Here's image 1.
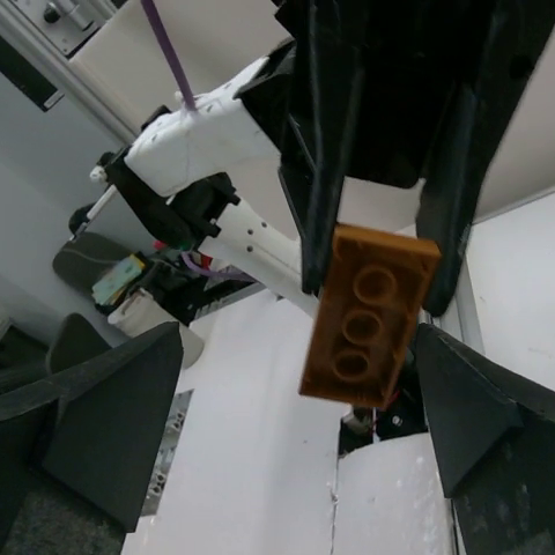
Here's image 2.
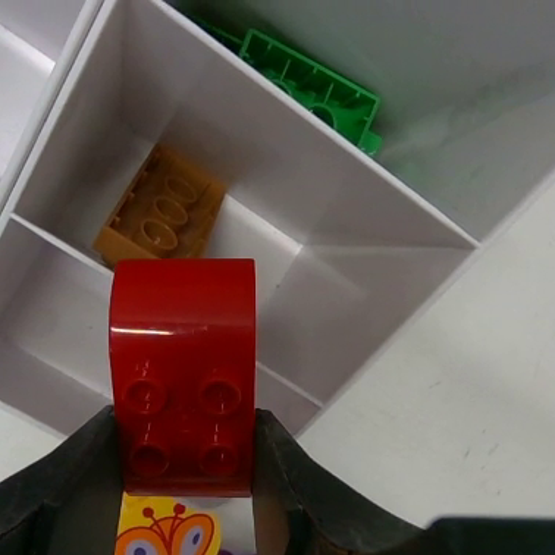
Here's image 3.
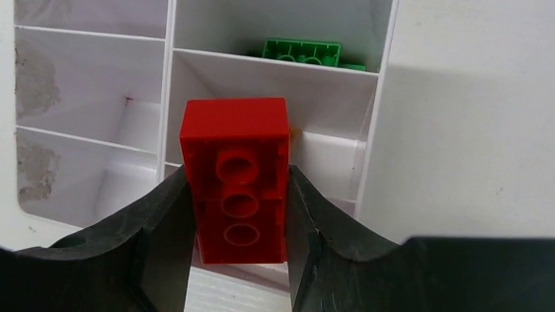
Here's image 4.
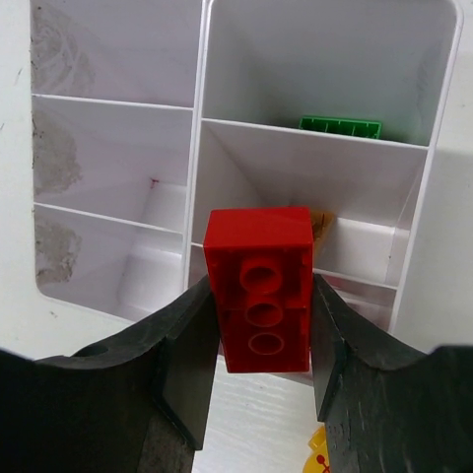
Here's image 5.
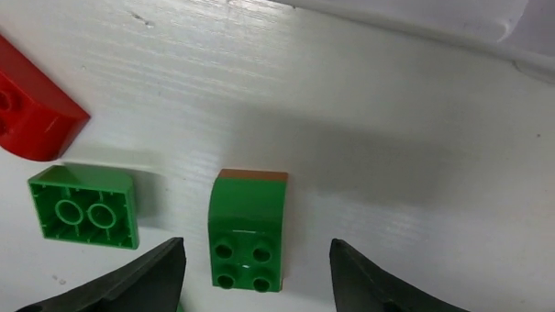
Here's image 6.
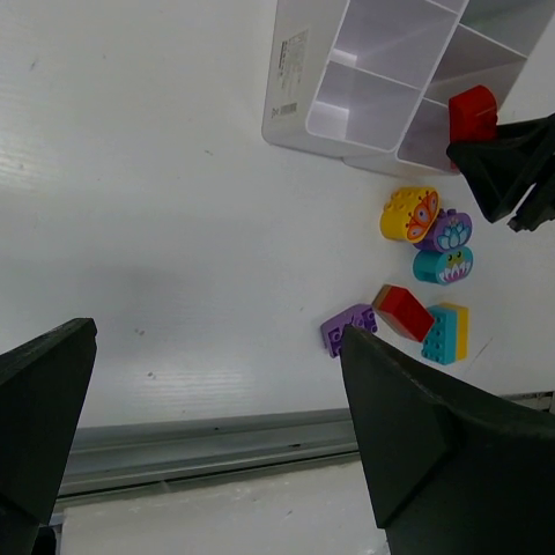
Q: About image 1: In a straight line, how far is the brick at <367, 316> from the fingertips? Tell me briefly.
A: Looks like 24 millimeters.
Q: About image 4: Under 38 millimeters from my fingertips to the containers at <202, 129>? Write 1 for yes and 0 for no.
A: 0
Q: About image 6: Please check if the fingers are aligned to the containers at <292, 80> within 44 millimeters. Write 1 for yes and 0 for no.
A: 0
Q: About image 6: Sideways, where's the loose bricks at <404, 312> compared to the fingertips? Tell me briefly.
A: Probably 185 millimeters right.
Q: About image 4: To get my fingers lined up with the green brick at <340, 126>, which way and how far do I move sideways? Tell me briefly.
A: 40 millimeters right.
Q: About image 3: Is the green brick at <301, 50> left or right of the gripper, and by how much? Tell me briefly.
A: Roughly 34 millimeters right for the green brick at <301, 50>.
